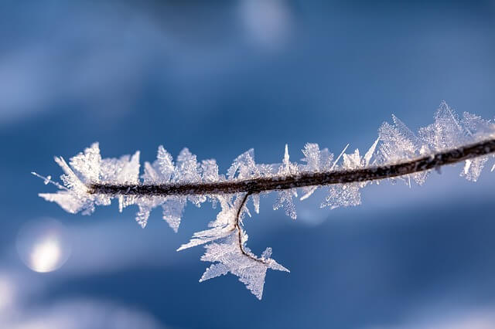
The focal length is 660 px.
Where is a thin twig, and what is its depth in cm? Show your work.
Pixel: (240, 229)
Edges: (244, 195), (248, 257)
Apparent size = √((248 - 244)² + (257 - 195)²) = 62 px
True size ≈ 1.3 cm
Distance from the camera = focal length · true size / apparent size = 660 · 1.3 / 62 = 13.8 cm
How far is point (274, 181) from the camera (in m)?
0.127
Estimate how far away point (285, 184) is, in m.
0.126
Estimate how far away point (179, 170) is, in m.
0.138
